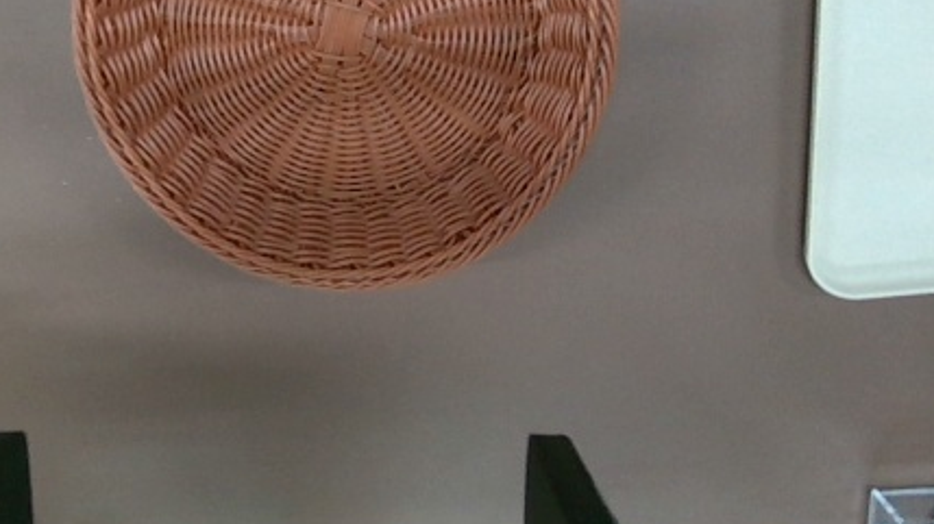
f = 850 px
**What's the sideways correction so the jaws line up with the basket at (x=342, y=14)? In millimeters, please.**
right by 11 mm

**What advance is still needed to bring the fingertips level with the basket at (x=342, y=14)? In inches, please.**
about 13.6 in

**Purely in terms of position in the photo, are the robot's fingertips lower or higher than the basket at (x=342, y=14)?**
lower

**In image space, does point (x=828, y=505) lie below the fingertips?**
yes

